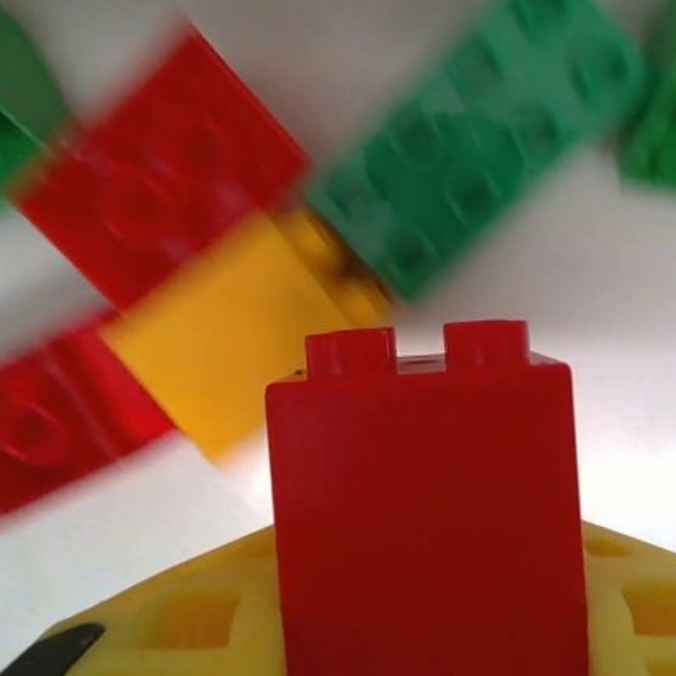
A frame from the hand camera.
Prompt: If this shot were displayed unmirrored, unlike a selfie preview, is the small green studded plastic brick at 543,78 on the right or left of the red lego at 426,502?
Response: right

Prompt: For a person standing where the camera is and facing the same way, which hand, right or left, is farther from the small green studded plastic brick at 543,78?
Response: left

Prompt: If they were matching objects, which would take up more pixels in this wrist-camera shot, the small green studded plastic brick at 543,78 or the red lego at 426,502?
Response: the red lego

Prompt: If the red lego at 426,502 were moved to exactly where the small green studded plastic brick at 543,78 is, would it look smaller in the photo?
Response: yes

